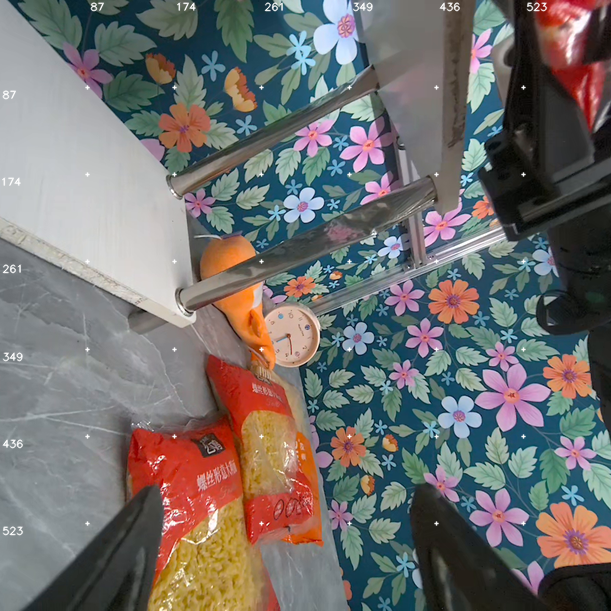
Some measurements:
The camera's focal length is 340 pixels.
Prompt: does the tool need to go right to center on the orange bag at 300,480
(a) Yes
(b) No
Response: a

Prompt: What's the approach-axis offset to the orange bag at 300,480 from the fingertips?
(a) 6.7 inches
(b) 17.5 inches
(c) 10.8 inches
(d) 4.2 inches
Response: c

